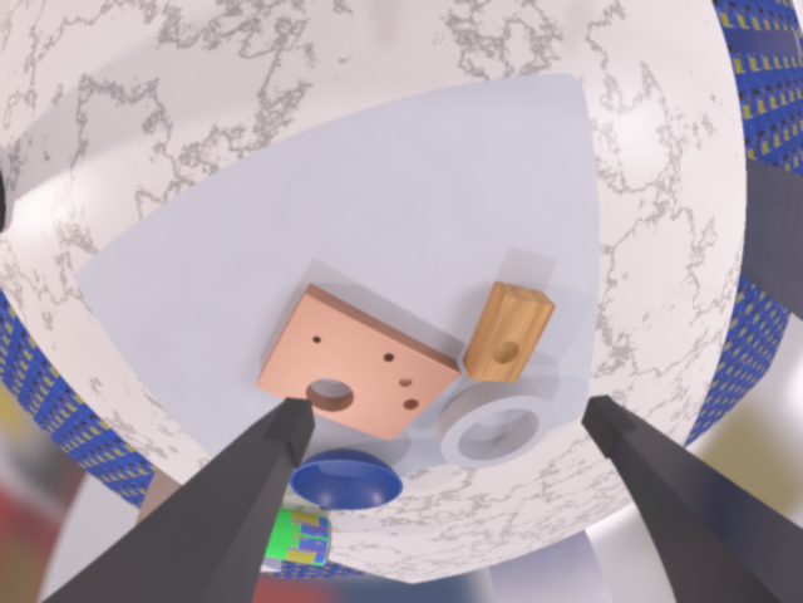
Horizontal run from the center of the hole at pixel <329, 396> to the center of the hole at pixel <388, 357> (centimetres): 5.6
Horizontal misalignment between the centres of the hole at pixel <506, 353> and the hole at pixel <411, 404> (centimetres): 8.1
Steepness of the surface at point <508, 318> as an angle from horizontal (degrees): 0
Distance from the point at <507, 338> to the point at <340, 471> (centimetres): 22.3
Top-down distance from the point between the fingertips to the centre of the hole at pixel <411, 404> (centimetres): 10.4
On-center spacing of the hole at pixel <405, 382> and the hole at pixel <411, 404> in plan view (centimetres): 2.4
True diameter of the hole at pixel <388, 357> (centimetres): 0.8
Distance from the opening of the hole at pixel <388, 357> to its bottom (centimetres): 0.8
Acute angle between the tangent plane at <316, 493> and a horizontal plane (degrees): 58
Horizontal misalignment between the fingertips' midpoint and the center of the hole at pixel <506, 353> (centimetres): 8.3
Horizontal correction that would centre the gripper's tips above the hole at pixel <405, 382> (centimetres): 8.0
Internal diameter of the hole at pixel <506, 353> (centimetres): 2.0
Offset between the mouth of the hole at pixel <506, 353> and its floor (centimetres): 0.6
